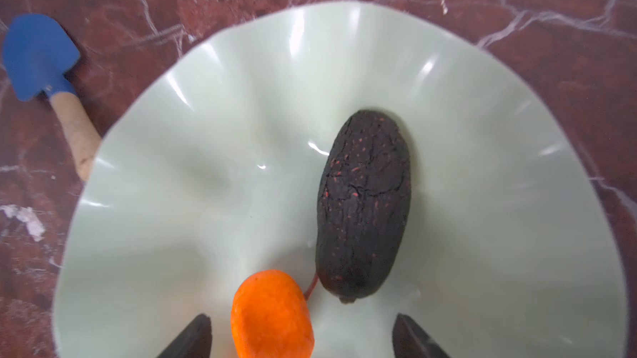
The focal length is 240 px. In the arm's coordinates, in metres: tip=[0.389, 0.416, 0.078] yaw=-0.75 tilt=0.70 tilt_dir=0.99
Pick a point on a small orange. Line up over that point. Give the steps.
Small orange: at (269, 319)
Spot straight below the gripper: (303, 311)
Offset right in the picture ≈ -0.016 m
Offset up in the picture ≈ -0.003 m
Picture right, in the arm's axes = (cos(yaw), sin(yaw)) = (cos(-0.75), sin(-0.75)) = (0.732, -0.682)
Picture up, in the arm's axes = (-sin(yaw), cos(yaw)) = (0.682, 0.732)
Move = offset right × picture right + offset up × picture up = -0.016 × (0.732, -0.682) + (-0.003) × (0.682, 0.732) = (-0.014, 0.009) m
Goal = tip + move = (0.389, 0.416) + (-0.014, 0.009) = (0.375, 0.425) m
Distance to move = √((-0.014)² + 0.009²) = 0.017 m
Lined up before moving (within 0.02 m)? 0.017 < 0.02, so yes
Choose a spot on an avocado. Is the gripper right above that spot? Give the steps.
Avocado: at (364, 191)
Spot straight below the gripper: (303, 311)
Offset right in the picture ≈ 0.030 m
Offset up in the picture ≈ 0.051 m
Picture right, in the arm's axes = (cos(yaw), sin(yaw)) = (cos(-0.75), sin(-0.75)) = (0.732, -0.682)
Picture up, in the arm's axes = (-sin(yaw), cos(yaw)) = (0.682, 0.732)
Move = offset right × picture right + offset up × picture up = 0.030 × (0.732, -0.682) + 0.051 × (0.682, 0.732) = (0.057, 0.017) m
Goal = tip + move = (0.389, 0.416) + (0.057, 0.017) = (0.446, 0.433) m
Distance to move = √(0.057² + 0.017²) = 0.059 m
Lined up (within 0.02 m)? 0.059 ≥ 0.02, so no
